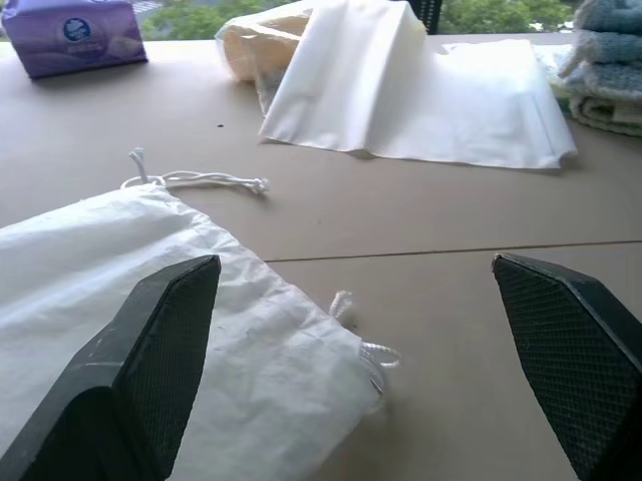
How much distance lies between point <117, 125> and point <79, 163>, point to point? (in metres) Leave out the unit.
0.067

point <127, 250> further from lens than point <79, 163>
no

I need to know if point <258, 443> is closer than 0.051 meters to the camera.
no

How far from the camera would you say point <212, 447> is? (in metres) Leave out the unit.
0.119

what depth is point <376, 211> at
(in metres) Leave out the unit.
0.246

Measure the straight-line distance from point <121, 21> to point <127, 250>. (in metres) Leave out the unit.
0.329

